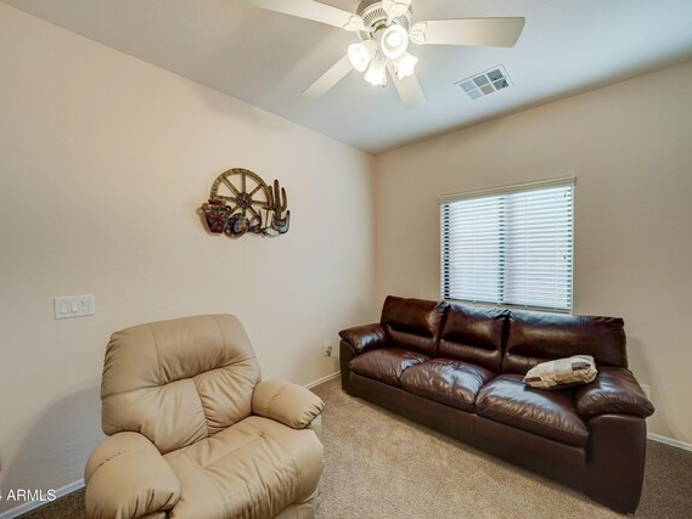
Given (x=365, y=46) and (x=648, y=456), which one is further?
(x=648, y=456)

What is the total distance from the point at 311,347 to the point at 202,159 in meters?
2.06

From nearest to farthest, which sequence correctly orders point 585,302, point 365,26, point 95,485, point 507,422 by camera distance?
point 95,485
point 365,26
point 507,422
point 585,302

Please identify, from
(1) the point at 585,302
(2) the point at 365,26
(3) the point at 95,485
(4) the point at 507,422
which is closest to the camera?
(3) the point at 95,485

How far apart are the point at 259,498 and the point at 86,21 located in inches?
106

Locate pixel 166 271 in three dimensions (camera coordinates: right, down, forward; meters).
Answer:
(-1.31, 0.09, 2.19)

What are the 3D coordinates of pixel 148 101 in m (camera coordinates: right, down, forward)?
(-1.38, -1.12, 2.11)

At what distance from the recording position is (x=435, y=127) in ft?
9.95

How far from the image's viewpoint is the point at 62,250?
1.81 meters

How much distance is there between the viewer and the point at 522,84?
88.9 inches

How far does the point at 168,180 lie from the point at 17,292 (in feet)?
3.44

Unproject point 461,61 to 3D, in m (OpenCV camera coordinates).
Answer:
(0.81, -1.39, 2.00)

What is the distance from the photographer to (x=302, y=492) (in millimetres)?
1382

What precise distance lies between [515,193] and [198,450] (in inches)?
123

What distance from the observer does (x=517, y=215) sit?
2750 mm

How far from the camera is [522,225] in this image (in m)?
2.72

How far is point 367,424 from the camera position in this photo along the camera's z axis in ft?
7.85

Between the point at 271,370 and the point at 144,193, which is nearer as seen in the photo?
the point at 144,193

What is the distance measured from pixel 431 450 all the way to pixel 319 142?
3028 mm

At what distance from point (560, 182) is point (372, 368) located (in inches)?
91.2

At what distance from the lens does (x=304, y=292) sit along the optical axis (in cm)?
308

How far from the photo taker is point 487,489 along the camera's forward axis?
170cm
